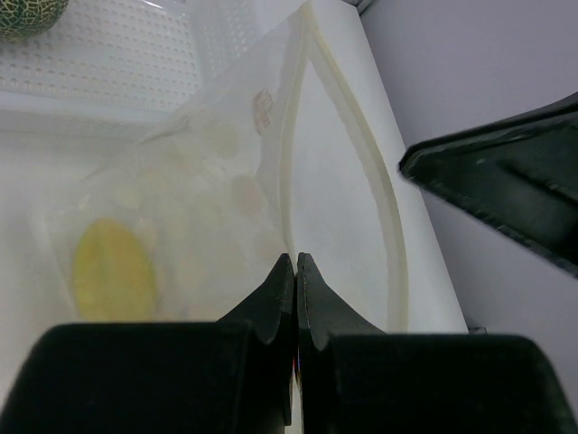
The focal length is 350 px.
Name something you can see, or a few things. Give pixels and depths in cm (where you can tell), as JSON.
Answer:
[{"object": "zip-top bag", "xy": [227, 181]}, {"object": "zip track", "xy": [390, 236], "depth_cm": 57.5}]

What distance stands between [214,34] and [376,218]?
1.157ft

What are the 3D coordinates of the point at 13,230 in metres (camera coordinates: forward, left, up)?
(0.285, 0.229, -0.010)

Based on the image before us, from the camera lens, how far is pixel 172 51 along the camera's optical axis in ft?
1.410

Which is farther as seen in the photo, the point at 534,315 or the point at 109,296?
the point at 534,315

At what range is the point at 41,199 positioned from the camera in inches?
11.90

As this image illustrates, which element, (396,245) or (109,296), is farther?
(396,245)

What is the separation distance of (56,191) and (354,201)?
0.391m

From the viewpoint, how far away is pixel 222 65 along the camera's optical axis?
43.8 centimetres

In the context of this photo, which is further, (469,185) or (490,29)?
(490,29)

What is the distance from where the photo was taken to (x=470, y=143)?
0.137 m

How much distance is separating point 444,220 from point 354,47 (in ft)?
1.256

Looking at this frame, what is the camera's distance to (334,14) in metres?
0.693

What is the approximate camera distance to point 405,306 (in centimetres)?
53.9

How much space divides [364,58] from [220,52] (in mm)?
375

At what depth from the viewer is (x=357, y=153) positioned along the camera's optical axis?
0.594 metres

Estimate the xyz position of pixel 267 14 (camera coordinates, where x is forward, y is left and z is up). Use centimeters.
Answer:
(56.9, 4.2, 33.1)

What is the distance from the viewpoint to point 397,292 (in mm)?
540
